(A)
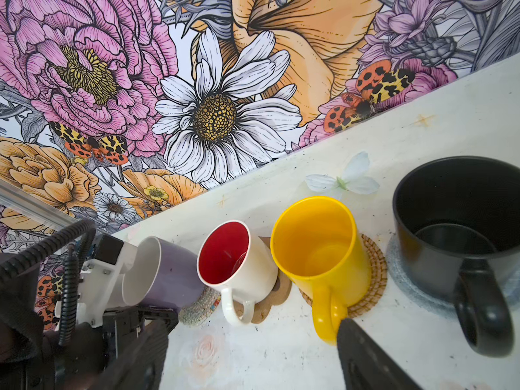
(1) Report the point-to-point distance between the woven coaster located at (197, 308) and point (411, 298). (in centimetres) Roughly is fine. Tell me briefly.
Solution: Looks like 29 centimetres.
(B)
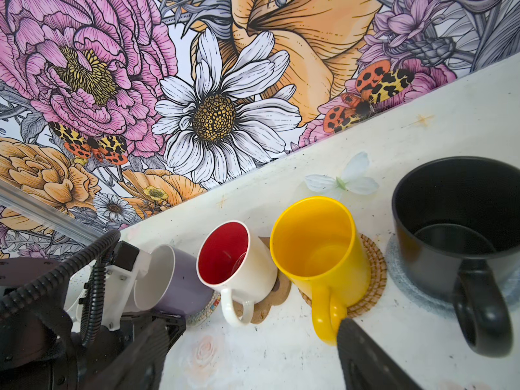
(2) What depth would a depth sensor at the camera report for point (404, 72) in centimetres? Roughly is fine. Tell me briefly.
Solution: I'd say 38 centimetres.
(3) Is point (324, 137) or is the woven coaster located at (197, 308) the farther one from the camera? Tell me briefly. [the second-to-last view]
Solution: Point (324, 137) is farther.
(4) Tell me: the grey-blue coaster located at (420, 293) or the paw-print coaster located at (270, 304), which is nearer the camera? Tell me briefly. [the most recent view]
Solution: Pretty sure it's the grey-blue coaster.
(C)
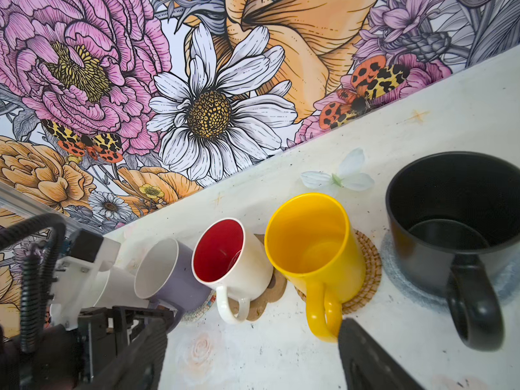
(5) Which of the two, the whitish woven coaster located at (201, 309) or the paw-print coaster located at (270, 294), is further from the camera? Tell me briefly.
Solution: The whitish woven coaster, it's more distant.
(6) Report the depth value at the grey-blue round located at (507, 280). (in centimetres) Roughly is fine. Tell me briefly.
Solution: 19 centimetres or so.
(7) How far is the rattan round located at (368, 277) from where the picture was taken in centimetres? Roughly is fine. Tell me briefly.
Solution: I'd say 25 centimetres.
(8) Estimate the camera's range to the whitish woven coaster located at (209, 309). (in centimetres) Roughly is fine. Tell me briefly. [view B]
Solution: Estimated at 33 centimetres.
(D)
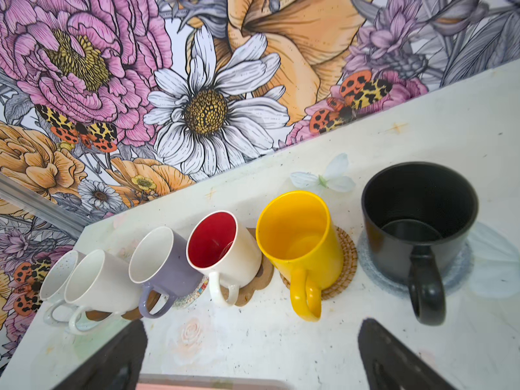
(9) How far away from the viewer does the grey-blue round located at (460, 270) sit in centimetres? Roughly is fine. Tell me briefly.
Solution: I'd say 23 centimetres.
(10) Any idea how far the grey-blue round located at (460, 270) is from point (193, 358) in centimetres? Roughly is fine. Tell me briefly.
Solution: Best guess: 34 centimetres.
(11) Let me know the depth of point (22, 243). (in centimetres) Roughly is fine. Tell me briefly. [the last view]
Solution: Close to 60 centimetres.
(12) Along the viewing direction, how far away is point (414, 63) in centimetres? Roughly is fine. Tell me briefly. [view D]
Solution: About 39 centimetres from the camera.
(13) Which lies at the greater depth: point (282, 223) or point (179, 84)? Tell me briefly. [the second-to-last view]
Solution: Point (179, 84) is further.
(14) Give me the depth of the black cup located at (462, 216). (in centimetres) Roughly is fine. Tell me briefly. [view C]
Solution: It's 21 centimetres away.
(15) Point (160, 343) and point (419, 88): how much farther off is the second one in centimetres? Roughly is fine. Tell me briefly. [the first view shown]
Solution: It's 31 centimetres farther away.
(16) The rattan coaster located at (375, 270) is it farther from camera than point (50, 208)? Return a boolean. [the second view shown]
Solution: False
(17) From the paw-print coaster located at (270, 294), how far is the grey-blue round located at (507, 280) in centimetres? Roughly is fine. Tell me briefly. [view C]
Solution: 23 centimetres
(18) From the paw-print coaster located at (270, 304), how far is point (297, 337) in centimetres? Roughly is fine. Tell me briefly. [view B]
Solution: About 5 centimetres apart.
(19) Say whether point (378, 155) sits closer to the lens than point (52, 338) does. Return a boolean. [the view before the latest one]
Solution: False
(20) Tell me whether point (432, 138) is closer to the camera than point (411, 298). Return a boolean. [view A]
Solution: False
